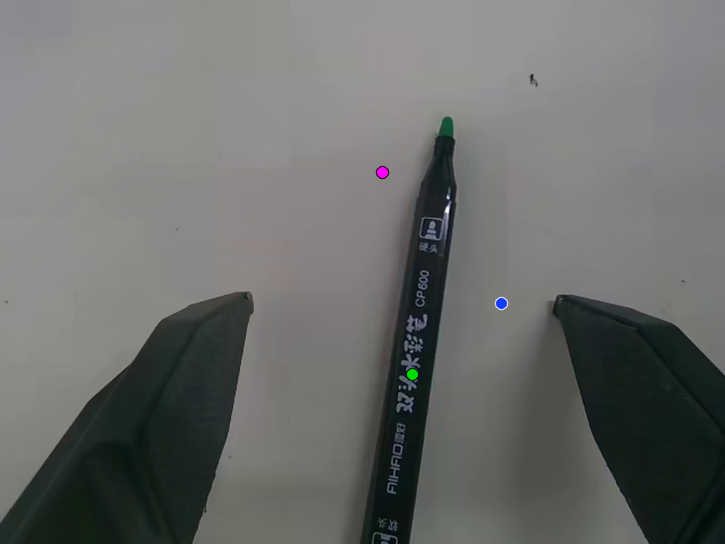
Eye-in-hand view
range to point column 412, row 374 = 10.3 cm
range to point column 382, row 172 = 12.0 cm
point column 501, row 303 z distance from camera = 11.4 cm
